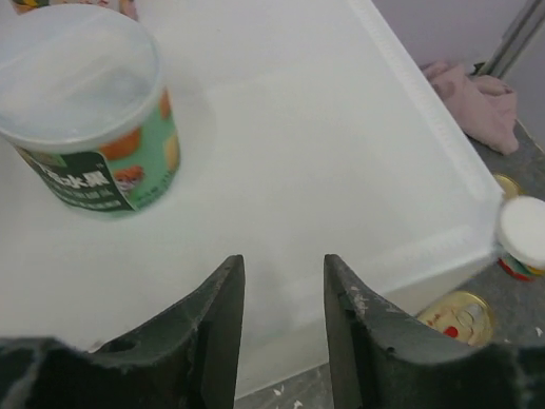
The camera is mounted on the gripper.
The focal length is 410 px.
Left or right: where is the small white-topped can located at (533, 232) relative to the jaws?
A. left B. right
B
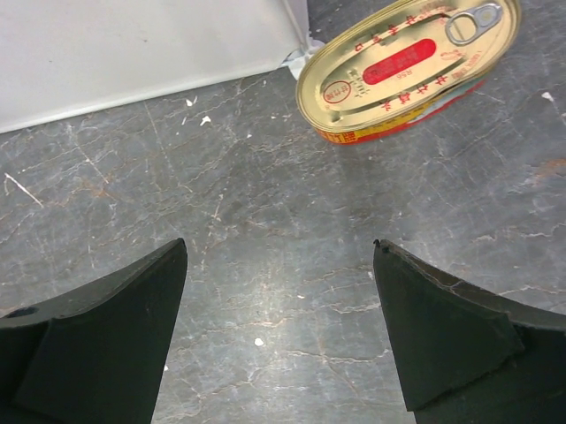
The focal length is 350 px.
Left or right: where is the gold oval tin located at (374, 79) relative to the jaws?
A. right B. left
A
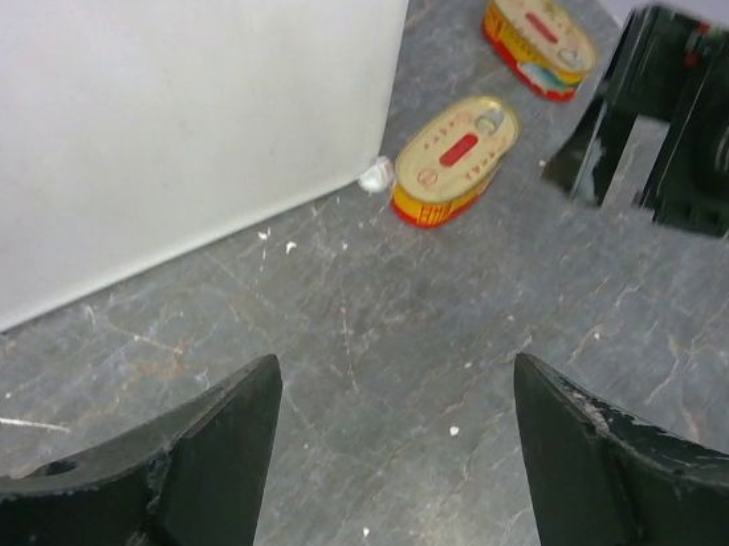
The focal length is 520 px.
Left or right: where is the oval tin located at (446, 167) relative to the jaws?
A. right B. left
A
